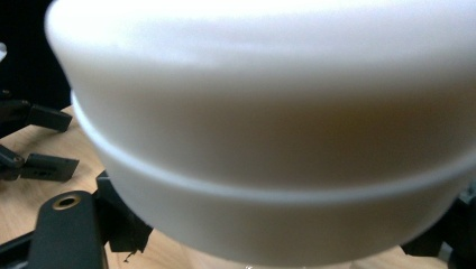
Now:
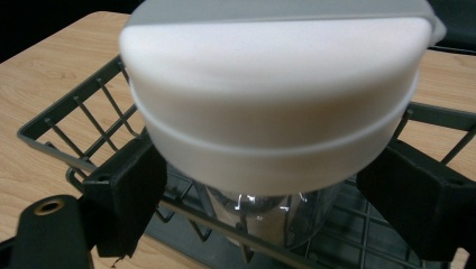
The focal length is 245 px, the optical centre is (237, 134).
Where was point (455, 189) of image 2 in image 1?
out of view
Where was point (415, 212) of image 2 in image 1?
out of view
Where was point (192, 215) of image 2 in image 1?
out of view
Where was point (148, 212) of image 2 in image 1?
on the gripper
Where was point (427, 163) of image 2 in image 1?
on the gripper
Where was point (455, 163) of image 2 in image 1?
out of view
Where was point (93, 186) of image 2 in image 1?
on the gripper
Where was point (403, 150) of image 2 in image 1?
on the gripper
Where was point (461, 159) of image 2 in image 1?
out of view
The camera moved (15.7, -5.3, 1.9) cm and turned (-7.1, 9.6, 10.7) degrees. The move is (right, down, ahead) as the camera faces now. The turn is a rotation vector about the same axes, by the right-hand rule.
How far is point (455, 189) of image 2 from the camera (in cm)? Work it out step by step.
In image 1: out of view, so can't triangulate
Depth ≈ 6.0 cm
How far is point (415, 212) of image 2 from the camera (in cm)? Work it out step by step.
In image 1: out of view, so can't triangulate
Depth ≈ 6.9 cm
